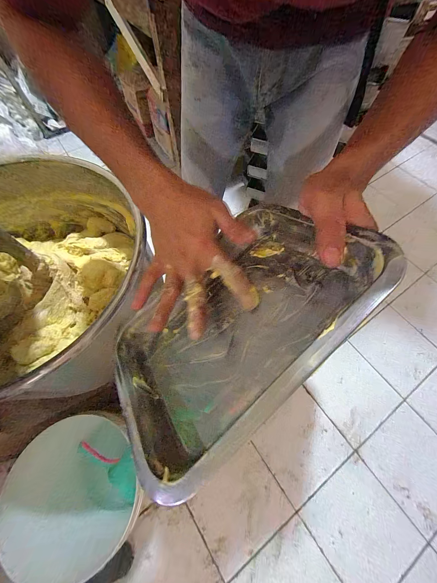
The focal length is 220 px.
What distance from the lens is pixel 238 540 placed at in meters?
0.693

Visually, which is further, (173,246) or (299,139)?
(299,139)

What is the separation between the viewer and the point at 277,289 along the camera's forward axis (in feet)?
0.747

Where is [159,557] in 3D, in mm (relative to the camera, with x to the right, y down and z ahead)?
(-190, 850, 694)

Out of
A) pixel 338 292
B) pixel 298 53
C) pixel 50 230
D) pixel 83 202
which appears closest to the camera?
pixel 338 292

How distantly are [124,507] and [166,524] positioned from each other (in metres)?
0.148

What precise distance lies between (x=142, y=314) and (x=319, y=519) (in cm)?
94.2

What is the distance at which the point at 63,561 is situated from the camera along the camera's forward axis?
1.857ft

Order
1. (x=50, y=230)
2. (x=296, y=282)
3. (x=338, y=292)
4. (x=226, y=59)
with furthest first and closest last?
(x=50, y=230)
(x=226, y=59)
(x=296, y=282)
(x=338, y=292)

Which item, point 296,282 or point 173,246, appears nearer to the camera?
point 296,282

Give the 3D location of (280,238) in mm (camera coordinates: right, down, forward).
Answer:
(75, -65, 264)

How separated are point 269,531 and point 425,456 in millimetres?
619

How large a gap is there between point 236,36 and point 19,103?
1847mm

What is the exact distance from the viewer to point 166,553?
704 millimetres

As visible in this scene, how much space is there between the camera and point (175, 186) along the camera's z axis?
24.8 cm

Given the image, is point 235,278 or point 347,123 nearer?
point 235,278

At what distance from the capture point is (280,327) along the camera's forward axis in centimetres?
20.7

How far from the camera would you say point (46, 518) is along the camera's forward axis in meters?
0.595

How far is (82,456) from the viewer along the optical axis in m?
0.716

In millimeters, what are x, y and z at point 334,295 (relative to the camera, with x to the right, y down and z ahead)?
(104, 4, 195)

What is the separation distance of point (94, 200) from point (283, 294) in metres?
0.579

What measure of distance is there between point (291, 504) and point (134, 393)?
878mm

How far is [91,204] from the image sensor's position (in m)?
0.580
